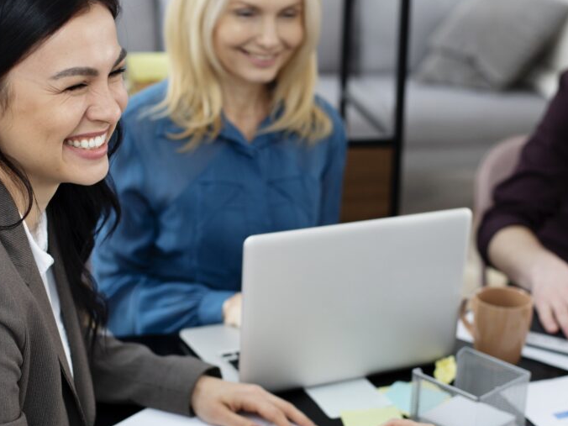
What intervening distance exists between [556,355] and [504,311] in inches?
7.3

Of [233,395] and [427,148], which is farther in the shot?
[427,148]

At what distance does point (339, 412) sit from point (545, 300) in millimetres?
531

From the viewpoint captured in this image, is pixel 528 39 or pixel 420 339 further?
pixel 528 39

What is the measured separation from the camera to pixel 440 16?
4.93 metres

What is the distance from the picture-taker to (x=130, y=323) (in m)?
1.85

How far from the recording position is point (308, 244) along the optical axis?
1.31 metres

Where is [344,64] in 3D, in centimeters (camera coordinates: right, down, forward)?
(21, -53, 325)

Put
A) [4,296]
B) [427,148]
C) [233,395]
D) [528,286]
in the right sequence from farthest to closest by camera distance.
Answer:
[427,148] → [528,286] → [233,395] → [4,296]

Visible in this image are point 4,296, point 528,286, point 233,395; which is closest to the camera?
point 4,296

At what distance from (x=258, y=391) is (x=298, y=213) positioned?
78cm

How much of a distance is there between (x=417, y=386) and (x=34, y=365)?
54 centimetres

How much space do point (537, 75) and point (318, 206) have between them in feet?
10.0

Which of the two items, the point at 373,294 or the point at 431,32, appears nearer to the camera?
the point at 373,294

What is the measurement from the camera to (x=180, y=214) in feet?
6.44

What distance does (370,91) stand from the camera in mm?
3546

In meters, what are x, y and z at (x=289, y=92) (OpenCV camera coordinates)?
(0.01, -0.28, 2.08)

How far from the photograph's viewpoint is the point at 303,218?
2.09 meters

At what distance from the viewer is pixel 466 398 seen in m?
1.27

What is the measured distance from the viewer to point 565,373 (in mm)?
1501

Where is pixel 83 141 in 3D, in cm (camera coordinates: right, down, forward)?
(-27, -10, 125)

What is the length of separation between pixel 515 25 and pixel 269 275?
3743 millimetres

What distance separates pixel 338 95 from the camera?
3526 millimetres
